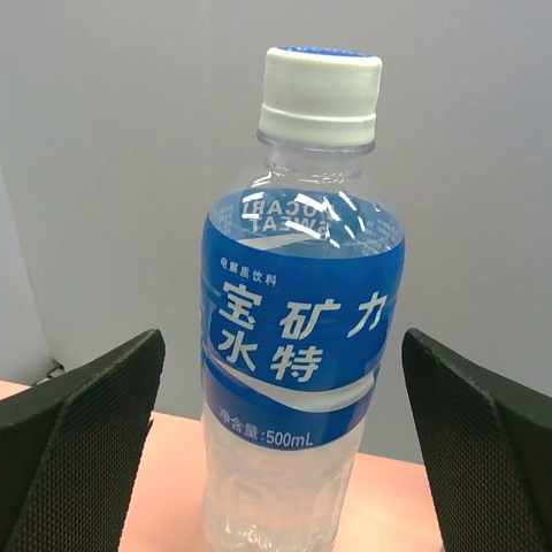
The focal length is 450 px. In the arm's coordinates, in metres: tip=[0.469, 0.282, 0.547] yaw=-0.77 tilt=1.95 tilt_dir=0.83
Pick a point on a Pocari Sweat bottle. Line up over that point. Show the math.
Pocari Sweat bottle: pixel (304, 244)
Spot straight below the gripper: (281, 339)
Gap right in the image ~ 0.004 m
Gap up in the image ~ -0.017 m, ignoring height (the point only appears above the landing spot because of the viewpoint)
Image right, in the arm's axes = (cos(yaw), sin(yaw)) = (cos(-0.77), sin(-0.77)) = (0.718, -0.696)
Image up, in the arm's axes = (-sin(yaw), cos(yaw)) = (0.696, 0.718)
Move = gap right * image right + gap up * image up = 0.004 * (0.718, -0.696) + (-0.017) * (0.696, 0.718) = (-0.009, -0.015) m
New position = tip + move = (0.469, 0.282) + (-0.009, -0.015) = (0.460, 0.267) m
Distance to move = sqrt((-0.009)**2 + (-0.015)**2) = 0.017 m
Lined up to begin with (within 0.02 m)? 0.017 < 0.02, so yes
